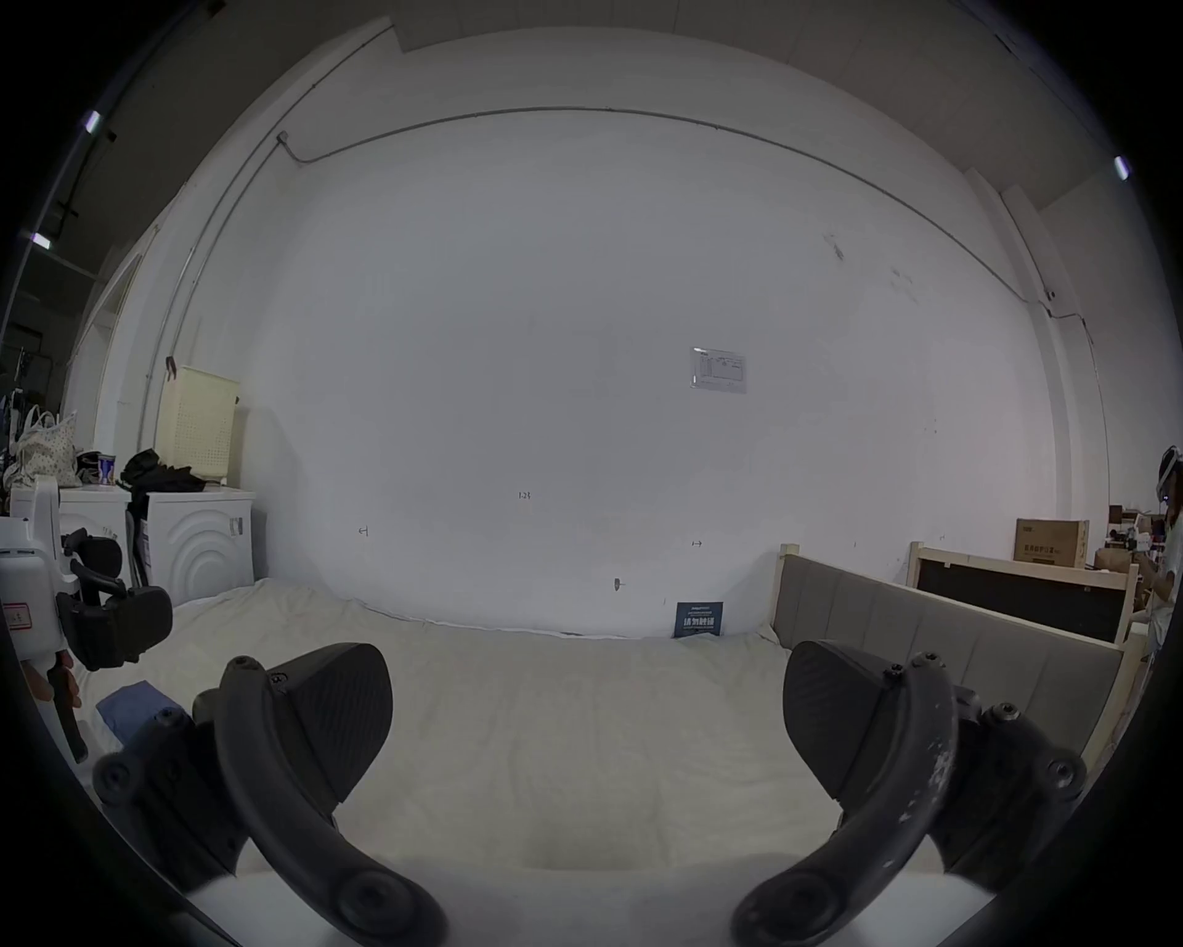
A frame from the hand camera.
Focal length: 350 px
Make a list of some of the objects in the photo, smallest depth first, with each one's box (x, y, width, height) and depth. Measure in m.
1. dark blue book: [673, 602, 50, 36], 1.156 m
2. white paper sign: [691, 347, 55, 46], 1.210 m

